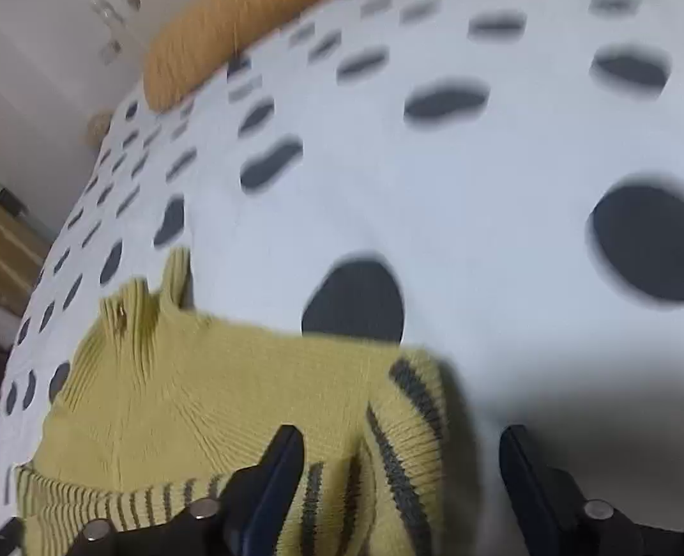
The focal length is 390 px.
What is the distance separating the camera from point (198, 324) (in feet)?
0.73

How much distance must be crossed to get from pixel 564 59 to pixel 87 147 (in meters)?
2.00

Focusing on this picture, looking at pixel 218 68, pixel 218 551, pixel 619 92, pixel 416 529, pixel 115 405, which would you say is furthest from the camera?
pixel 218 68

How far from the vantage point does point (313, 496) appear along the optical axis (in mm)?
124

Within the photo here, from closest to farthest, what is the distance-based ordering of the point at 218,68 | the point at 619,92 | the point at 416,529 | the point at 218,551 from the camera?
the point at 218,551 → the point at 416,529 → the point at 619,92 → the point at 218,68

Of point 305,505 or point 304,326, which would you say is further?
point 304,326

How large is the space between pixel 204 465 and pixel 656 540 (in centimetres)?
17.9

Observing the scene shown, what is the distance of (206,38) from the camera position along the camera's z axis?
81.2 cm

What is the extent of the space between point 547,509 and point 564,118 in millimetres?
192

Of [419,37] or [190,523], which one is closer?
[190,523]

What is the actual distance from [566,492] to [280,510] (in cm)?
7.0

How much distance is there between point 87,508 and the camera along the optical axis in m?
0.19

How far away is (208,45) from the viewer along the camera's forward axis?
0.81 m

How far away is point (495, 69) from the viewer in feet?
0.77

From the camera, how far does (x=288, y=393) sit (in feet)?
0.53

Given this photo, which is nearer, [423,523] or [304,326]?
[423,523]

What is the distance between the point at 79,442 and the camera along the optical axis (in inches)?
9.57

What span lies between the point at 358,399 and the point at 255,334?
0.248ft

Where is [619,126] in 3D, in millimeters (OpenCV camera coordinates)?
(136, -85, 154)

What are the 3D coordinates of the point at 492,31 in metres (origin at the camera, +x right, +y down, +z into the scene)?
(0.120, -0.224, 0.280)

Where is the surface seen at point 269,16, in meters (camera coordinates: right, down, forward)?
(-0.193, -0.613, 0.761)

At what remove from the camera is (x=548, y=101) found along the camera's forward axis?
18.8cm

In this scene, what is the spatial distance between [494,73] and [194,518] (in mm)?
285
